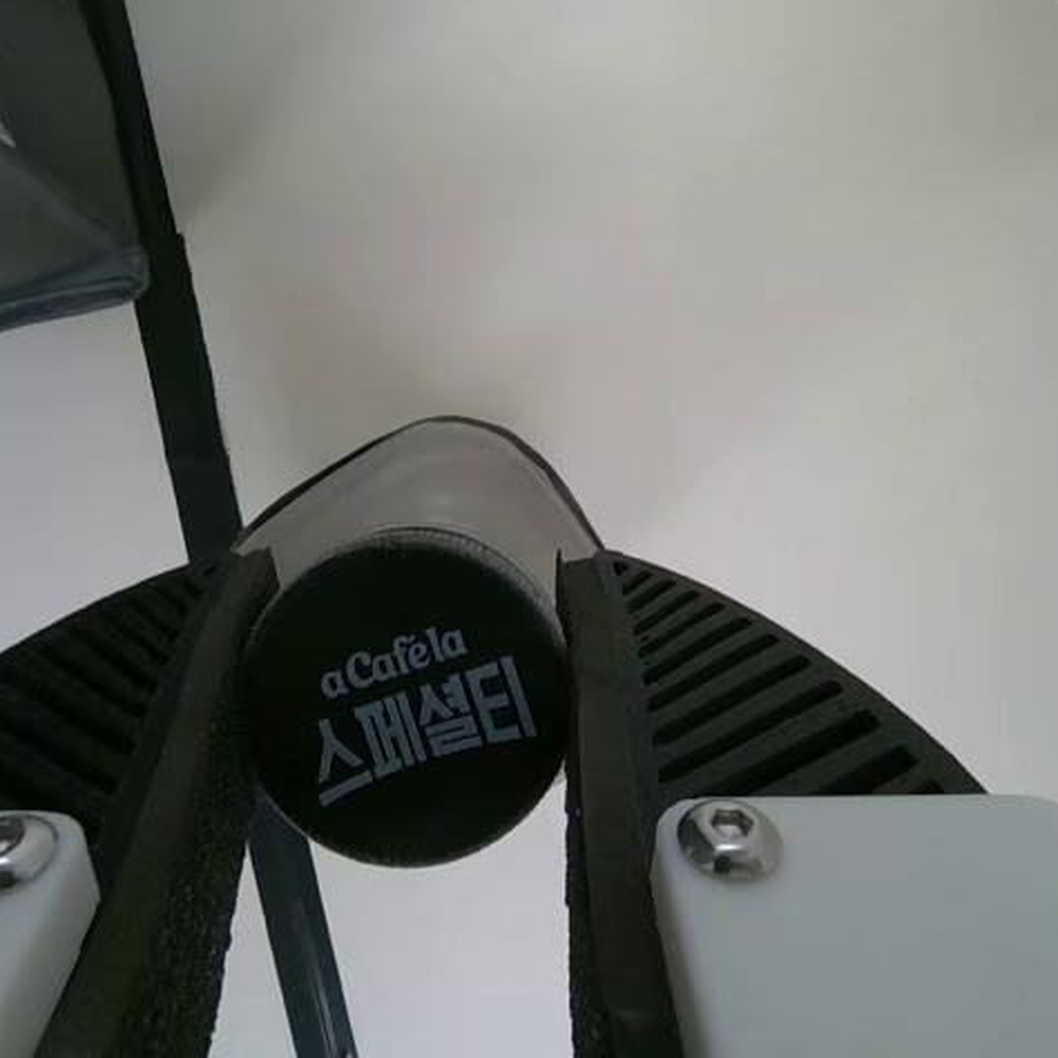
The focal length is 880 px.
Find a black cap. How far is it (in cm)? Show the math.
Pixel: (402, 677)
Edges: (397, 532), (413, 862)
Span in the image = sqrt((413 - 397)**2 + (862 - 532)**2) = 330 px
Actual span ~ 3.9 cm
Depth = focal length * actual span / span in the image = 880 * 3.9 / 330 = 10.4 cm
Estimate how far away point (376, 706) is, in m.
0.10
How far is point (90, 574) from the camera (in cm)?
27.3
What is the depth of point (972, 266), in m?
0.28
